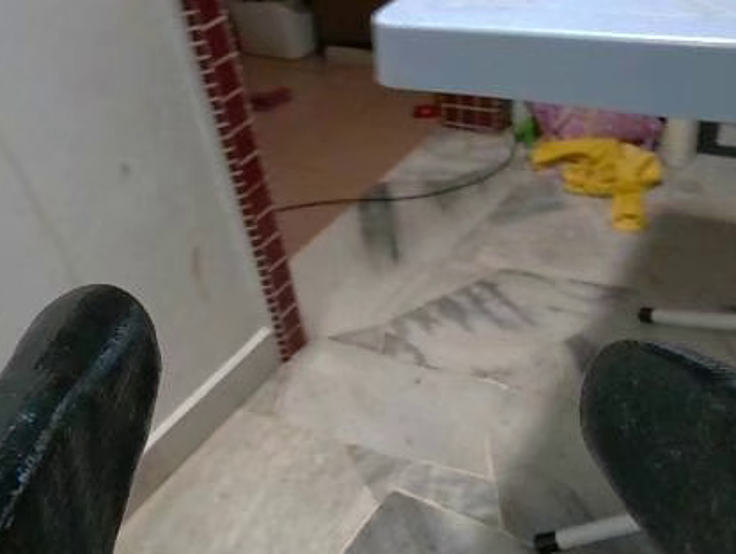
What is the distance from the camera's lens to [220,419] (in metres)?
1.157

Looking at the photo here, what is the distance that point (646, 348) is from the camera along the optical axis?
0.304ft

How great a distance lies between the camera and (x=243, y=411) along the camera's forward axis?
46.63 inches

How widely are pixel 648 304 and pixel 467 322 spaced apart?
0.309 metres

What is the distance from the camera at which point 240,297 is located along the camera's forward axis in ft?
3.789

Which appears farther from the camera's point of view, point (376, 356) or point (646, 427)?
point (376, 356)

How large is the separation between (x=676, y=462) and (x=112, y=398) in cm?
6.6

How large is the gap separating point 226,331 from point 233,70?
403mm

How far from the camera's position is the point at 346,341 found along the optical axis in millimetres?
1283

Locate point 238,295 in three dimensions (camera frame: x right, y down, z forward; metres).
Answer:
(-0.211, 0.030, 1.150)

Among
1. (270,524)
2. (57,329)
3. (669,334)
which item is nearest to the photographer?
(57,329)

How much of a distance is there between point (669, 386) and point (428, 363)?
1139mm

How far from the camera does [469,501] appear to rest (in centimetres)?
99.5

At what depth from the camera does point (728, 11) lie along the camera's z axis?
1.293ft

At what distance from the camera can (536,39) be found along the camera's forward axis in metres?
0.414

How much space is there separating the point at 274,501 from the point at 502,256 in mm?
665

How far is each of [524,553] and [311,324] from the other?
1.906 ft

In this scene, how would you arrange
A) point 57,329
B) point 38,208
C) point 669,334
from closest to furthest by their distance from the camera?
point 57,329 < point 38,208 < point 669,334

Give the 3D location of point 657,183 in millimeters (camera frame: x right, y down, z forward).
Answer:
(597, -192, 1528)

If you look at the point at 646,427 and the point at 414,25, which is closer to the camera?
the point at 646,427

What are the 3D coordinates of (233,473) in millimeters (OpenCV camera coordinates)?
(-209, 301, 1081)

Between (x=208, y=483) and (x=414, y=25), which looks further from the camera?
(x=208, y=483)

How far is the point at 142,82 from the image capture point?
2.994 feet
